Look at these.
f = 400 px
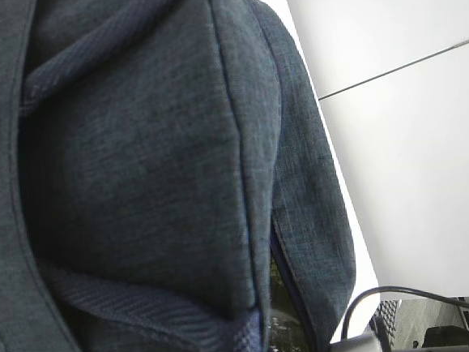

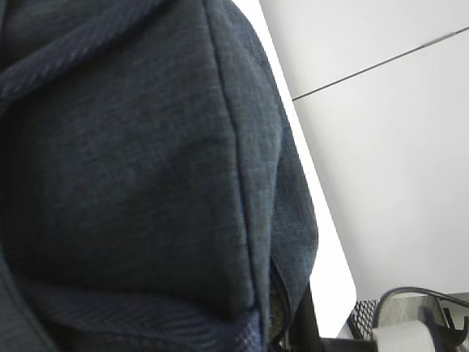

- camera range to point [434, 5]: 59.8 centimeters
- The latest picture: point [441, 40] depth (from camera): 60.5 centimeters
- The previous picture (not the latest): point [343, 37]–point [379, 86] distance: 10.5 centimeters
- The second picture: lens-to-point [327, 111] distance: 71.4 centimeters
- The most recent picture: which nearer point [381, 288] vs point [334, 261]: point [334, 261]
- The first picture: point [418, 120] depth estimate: 66.8 centimeters
